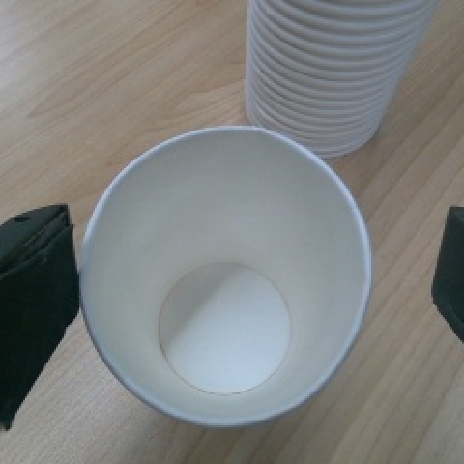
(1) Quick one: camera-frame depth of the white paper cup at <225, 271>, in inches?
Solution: 7.2 in
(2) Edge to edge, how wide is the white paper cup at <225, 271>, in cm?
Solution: 6.5 cm
